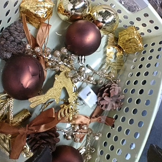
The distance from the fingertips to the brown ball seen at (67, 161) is 56 mm.
